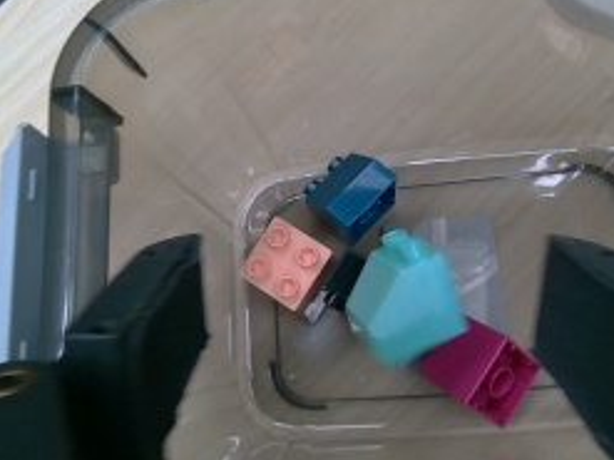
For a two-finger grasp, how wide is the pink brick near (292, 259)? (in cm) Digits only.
3.5

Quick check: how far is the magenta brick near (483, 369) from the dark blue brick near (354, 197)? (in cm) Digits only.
8.8

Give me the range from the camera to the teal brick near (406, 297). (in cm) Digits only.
21.2

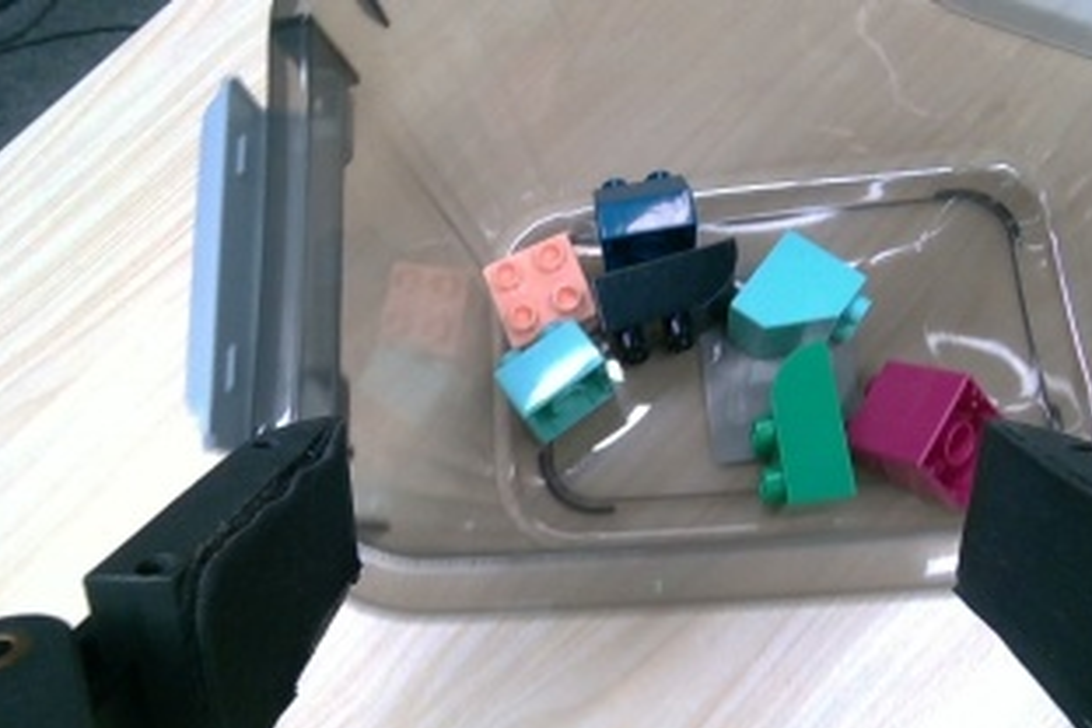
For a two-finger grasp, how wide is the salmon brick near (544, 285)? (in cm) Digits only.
3.2

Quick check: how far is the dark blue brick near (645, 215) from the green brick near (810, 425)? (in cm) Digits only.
8.6

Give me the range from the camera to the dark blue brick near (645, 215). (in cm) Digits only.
24.7

